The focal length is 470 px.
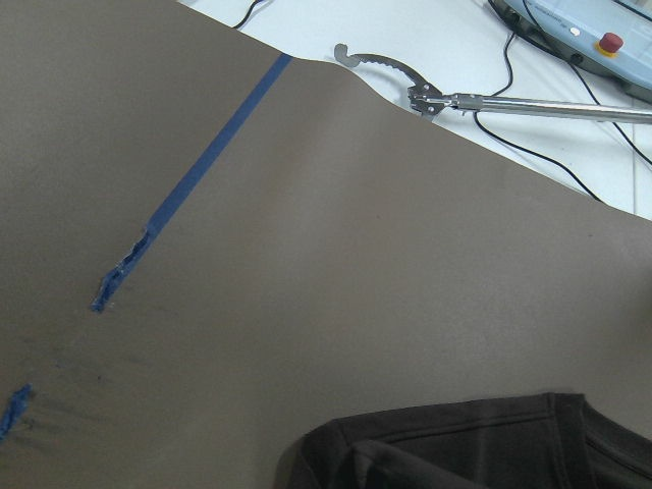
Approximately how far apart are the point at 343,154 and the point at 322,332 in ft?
0.468

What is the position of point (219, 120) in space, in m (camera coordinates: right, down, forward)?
(-0.077, -0.091, 0.341)

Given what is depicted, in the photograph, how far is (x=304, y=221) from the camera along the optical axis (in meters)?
0.313

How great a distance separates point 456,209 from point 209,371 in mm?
210

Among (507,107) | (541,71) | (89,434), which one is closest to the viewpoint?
(89,434)

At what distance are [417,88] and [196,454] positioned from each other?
466 millimetres

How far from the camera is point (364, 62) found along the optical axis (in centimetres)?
57.5

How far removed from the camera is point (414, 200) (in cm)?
34.6

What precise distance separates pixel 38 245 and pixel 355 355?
18.8cm

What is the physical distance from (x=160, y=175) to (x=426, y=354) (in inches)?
7.91

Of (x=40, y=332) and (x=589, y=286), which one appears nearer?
(x=40, y=332)

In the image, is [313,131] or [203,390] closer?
[203,390]

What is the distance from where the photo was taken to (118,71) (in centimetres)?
34.2

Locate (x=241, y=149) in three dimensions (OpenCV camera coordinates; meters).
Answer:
(-0.059, -0.069, 0.332)

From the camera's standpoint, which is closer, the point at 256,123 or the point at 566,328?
the point at 566,328

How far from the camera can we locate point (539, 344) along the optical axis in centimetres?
30.7

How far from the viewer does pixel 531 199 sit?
0.377 m

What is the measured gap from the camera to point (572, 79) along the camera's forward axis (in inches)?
26.59

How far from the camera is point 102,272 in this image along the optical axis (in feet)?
0.863

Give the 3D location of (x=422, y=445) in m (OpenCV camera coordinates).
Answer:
(0.051, 0.106, 0.253)

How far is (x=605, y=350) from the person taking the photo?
0.317 m

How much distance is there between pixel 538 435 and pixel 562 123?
476mm

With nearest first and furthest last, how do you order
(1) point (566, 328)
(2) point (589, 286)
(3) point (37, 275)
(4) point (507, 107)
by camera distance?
(3) point (37, 275), (1) point (566, 328), (2) point (589, 286), (4) point (507, 107)
